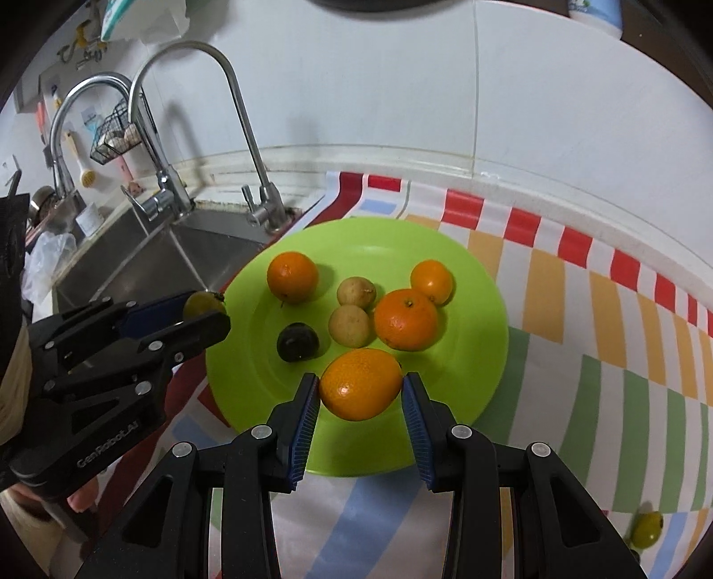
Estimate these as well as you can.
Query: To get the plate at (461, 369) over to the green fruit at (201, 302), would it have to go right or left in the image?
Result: left
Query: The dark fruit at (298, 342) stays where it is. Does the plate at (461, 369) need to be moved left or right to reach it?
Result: left
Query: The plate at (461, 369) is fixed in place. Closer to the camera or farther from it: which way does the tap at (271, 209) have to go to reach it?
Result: closer
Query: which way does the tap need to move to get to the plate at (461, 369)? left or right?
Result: right
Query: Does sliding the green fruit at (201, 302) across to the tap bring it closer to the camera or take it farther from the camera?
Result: farther
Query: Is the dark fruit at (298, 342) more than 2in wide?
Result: nope
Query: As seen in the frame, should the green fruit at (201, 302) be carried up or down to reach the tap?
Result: up
